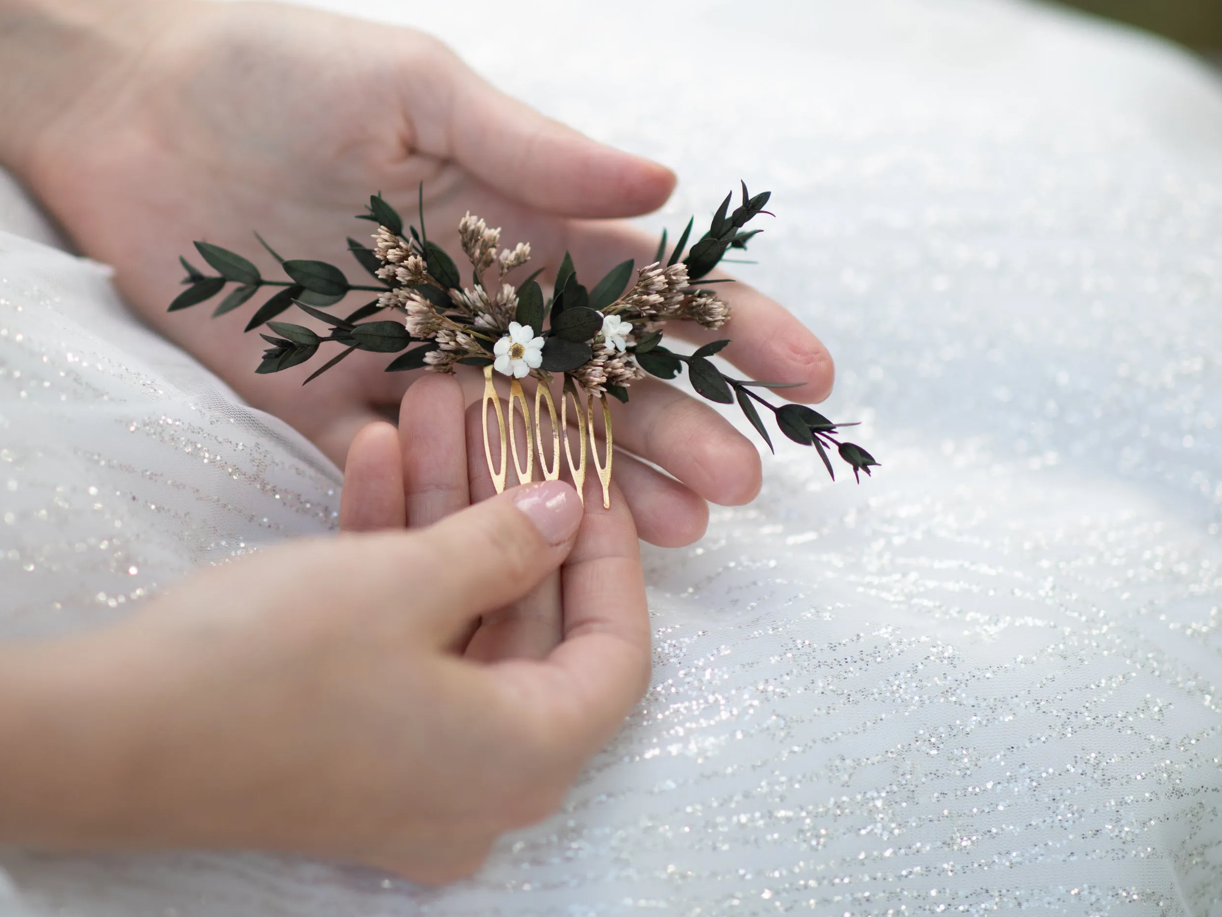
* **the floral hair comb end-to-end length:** 5.5 inches
